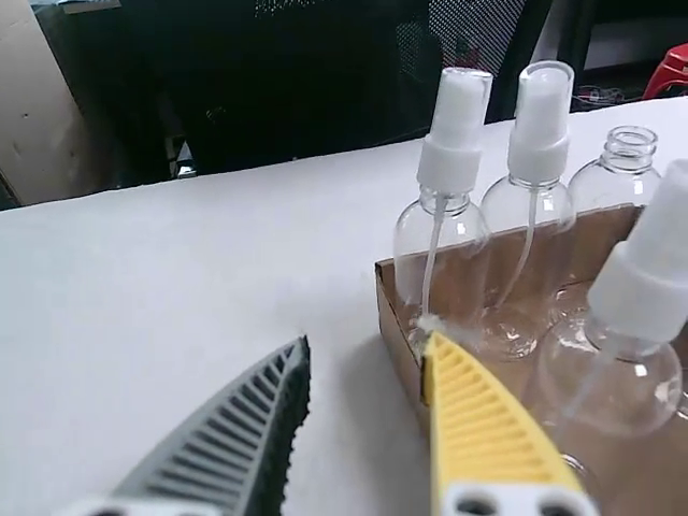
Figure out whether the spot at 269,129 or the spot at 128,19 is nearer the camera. the spot at 128,19
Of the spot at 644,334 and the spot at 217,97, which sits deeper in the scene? the spot at 217,97
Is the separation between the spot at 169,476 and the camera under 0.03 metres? no
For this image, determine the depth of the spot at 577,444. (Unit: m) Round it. 0.17 metres
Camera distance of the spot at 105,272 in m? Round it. 0.35 metres
